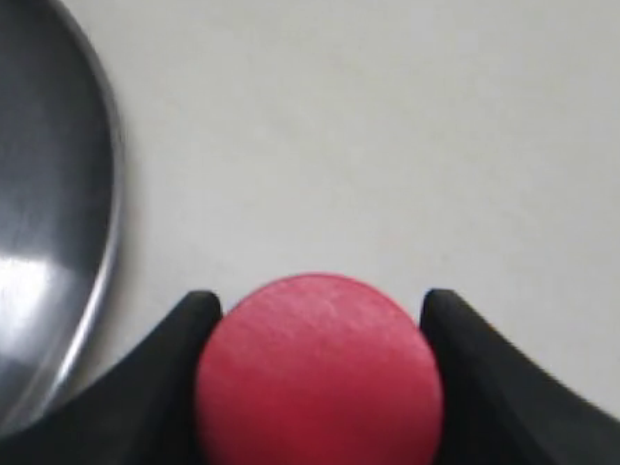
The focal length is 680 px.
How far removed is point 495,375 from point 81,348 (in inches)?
6.99

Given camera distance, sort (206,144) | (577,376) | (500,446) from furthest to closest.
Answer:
(206,144)
(577,376)
(500,446)

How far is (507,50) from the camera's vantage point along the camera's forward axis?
10.80 inches

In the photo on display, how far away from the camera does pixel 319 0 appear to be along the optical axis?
0.929 ft

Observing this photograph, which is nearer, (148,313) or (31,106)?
(148,313)

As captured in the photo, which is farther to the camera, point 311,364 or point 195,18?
point 195,18

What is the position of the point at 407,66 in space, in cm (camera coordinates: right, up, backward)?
(3.9, 6.7, -27.3)

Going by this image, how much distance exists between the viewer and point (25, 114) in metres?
0.264

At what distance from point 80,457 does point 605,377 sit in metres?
0.210

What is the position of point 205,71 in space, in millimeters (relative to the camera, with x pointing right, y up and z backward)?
(-42, 65, -274)

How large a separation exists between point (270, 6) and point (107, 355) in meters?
0.153

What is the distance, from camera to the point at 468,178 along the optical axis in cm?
25.8

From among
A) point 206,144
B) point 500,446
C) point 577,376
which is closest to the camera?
point 500,446

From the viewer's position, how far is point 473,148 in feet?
0.859

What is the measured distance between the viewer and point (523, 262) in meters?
0.249

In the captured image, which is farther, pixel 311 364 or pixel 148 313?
pixel 148 313

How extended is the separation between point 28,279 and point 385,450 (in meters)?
0.188

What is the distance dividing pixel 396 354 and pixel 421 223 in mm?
161

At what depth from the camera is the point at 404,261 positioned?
0.249 metres

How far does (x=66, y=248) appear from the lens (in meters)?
0.247

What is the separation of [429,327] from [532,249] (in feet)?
0.504

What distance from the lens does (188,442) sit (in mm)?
93

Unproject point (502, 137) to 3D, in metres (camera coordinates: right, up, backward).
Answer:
(0.074, 0.037, -0.263)
